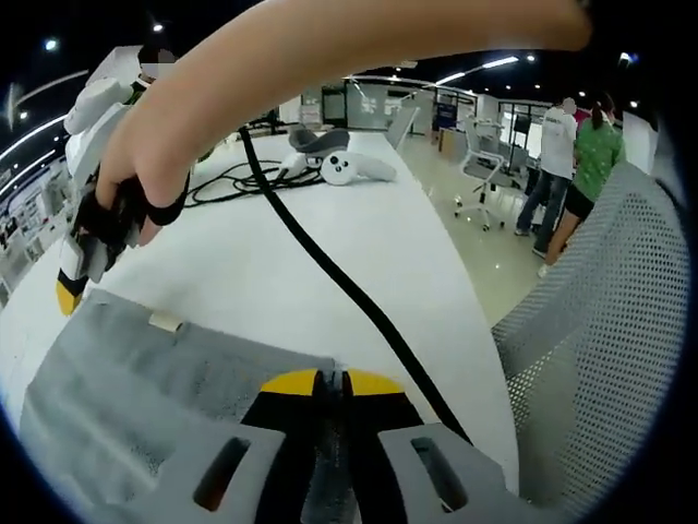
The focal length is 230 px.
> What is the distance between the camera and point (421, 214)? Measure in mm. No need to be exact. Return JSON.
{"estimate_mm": 300}
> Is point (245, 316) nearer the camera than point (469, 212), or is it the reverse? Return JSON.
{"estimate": "point (245, 316)"}
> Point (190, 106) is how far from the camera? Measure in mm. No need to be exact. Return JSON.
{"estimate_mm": 67}
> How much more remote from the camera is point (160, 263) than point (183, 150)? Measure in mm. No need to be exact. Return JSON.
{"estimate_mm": 130}
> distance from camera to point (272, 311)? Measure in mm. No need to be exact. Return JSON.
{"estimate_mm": 165}
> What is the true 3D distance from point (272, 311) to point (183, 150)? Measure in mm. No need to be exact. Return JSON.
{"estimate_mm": 124}
